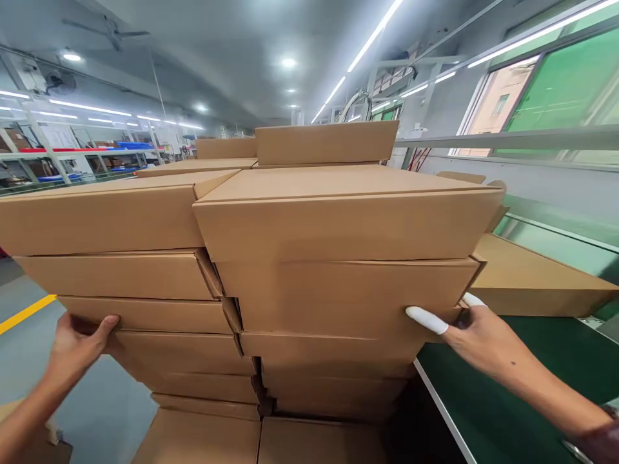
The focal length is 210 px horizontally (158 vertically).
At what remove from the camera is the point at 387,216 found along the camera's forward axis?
0.231 meters

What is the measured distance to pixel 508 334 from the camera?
291mm

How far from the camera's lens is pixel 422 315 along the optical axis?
1.012ft

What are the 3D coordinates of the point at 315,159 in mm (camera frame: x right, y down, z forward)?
(9, -217, 494)

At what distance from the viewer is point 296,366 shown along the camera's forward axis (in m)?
0.426

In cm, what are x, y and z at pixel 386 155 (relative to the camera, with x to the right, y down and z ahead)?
(16.4, -22.7, 51.8)

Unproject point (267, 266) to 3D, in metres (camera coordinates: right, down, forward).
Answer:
(-0.056, 0.058, 0.271)

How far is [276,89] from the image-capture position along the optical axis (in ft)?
25.051

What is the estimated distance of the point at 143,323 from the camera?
1.060 ft

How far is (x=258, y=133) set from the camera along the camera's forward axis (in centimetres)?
44.6

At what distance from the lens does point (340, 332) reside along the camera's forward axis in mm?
360

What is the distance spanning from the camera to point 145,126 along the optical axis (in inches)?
121.02
